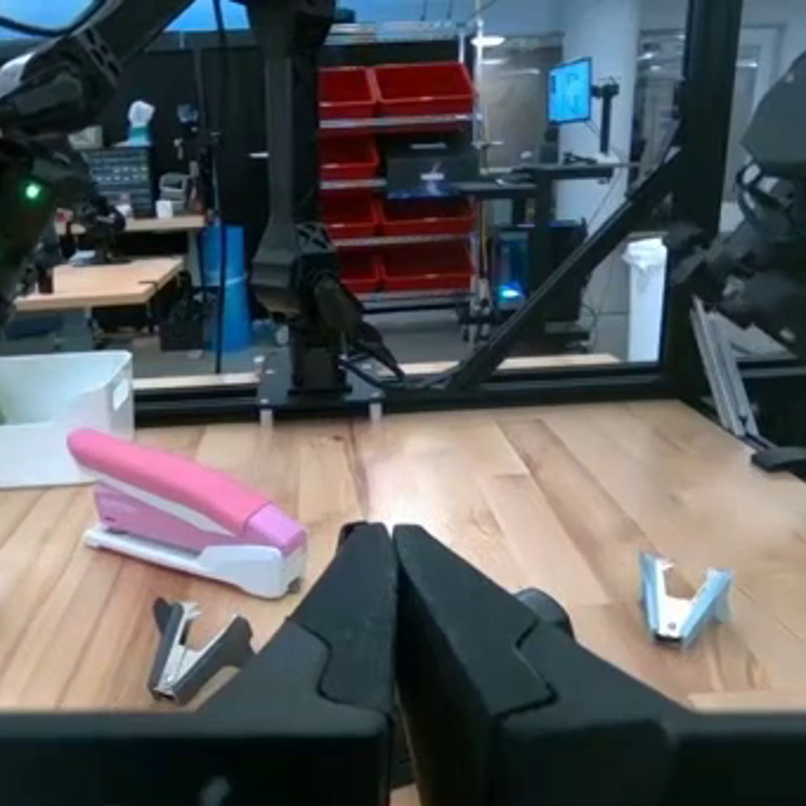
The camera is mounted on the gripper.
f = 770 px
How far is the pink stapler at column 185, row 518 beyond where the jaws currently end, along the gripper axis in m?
0.330
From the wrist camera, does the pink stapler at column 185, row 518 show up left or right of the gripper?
left
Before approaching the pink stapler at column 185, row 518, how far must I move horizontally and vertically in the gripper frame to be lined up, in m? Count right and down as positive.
[-0.098, 0.156]
